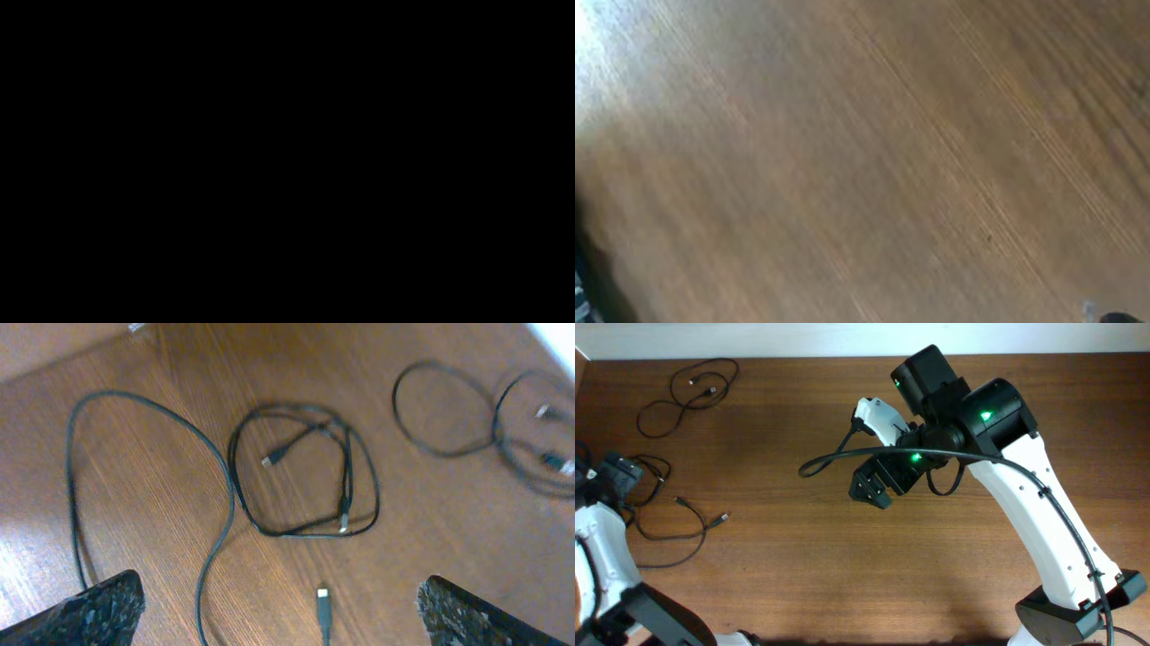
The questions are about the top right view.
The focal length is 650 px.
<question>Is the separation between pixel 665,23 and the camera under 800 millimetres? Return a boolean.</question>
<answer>true</answer>
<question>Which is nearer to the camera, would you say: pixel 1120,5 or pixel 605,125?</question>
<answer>pixel 1120,5</answer>
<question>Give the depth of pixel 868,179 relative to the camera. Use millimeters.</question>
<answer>around 412 millimetres</answer>
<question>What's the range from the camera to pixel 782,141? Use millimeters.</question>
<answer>around 424 millimetres</answer>
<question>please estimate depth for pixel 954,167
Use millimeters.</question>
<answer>around 400 millimetres</answer>
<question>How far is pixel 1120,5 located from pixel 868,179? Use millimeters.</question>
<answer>around 175 millimetres</answer>
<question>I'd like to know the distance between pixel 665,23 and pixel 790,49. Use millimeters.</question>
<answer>around 96 millimetres</answer>
